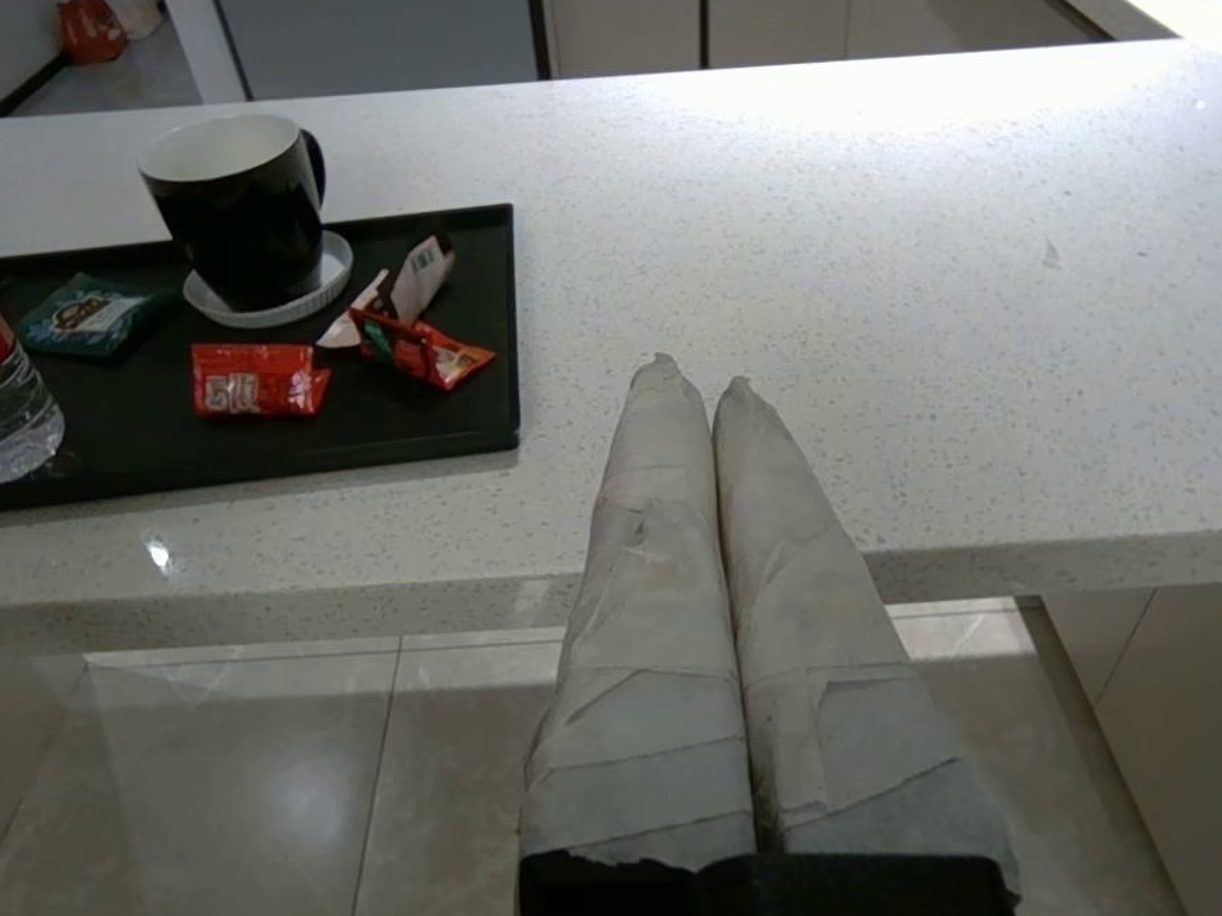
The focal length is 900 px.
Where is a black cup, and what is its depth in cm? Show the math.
Position in the image: (240, 202)
Edges: (176, 239), (318, 178)
Size in the image = √((318 − 176)² + (239 − 178)²) = 155 px
True size ≈ 8.6 cm
Distance from the camera = focal length × true size / size in the image = 900 × 8.6 / 155 = 49.9 cm
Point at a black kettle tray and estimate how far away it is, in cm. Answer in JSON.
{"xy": [86, 469], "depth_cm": 44.3}
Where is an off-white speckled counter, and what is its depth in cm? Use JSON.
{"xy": [920, 293], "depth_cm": 52.2}
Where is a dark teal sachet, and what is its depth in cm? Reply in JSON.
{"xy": [86, 315], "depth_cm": 52.2}
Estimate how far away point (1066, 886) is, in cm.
111.7
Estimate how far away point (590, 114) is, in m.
0.699
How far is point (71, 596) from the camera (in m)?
0.389
